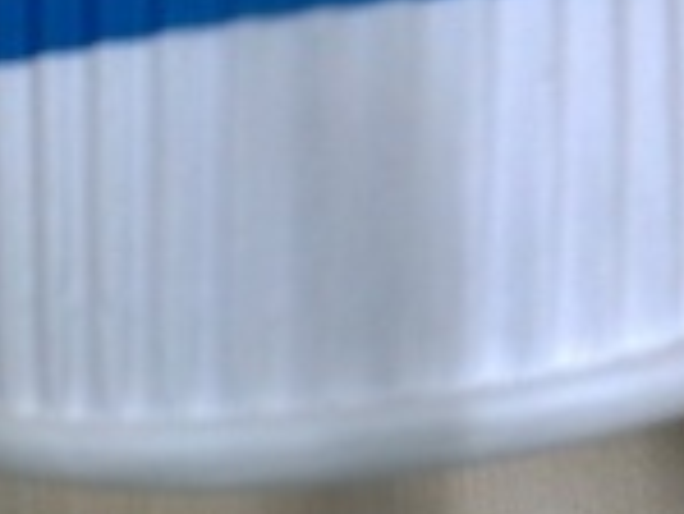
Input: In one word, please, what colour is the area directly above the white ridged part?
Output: Blue
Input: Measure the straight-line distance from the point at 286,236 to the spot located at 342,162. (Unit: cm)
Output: 0.5 centimeters
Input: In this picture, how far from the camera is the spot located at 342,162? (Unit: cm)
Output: 5.7 centimeters
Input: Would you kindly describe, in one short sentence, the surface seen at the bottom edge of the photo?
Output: It is a blurry, beige-brown surface.
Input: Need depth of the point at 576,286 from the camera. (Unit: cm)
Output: 6.3 centimeters
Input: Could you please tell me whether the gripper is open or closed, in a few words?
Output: Can't tell; no gripper visible
